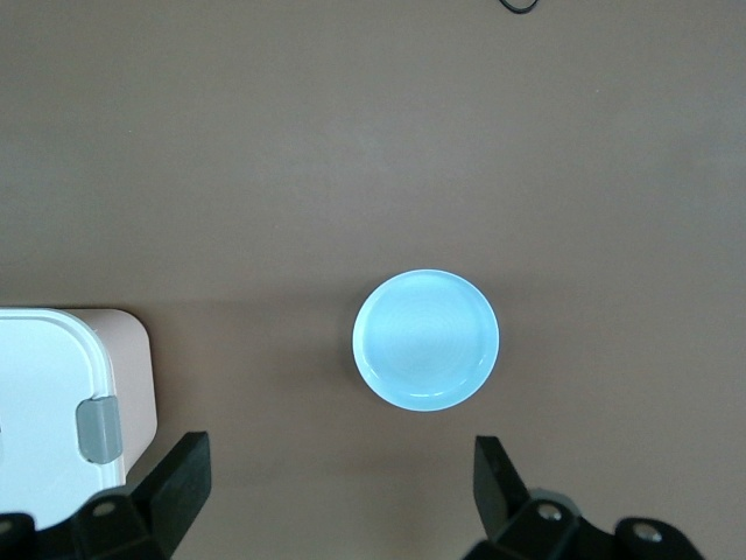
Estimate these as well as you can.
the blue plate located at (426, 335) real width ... 184 mm.
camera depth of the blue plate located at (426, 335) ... 589 mm.
